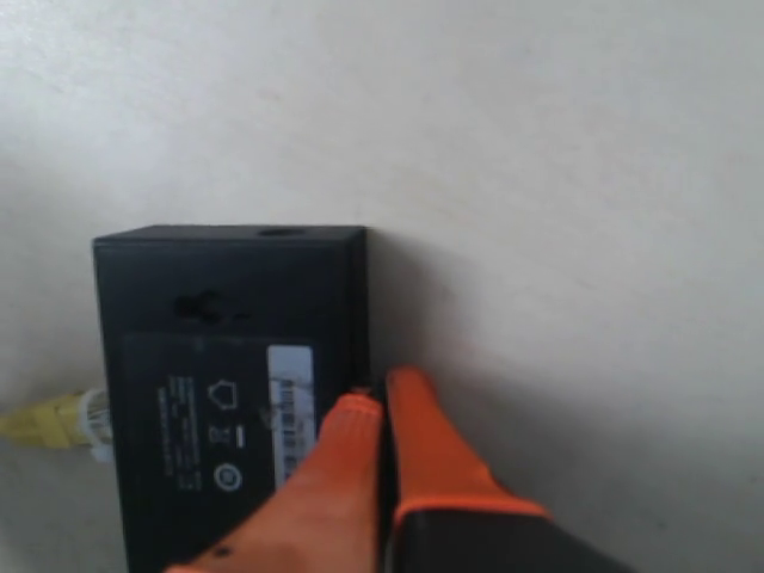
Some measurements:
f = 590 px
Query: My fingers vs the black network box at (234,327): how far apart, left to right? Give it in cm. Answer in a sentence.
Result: The left/right gap between the gripper fingers and the black network box at (234,327) measures 2.9 centimeters to the left.
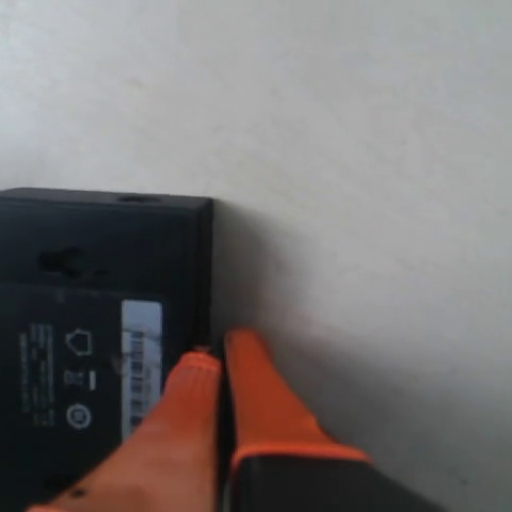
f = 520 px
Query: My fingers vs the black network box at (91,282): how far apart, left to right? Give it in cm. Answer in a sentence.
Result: The left/right gap between the gripper fingers and the black network box at (91,282) measures 2.9 centimeters to the left.
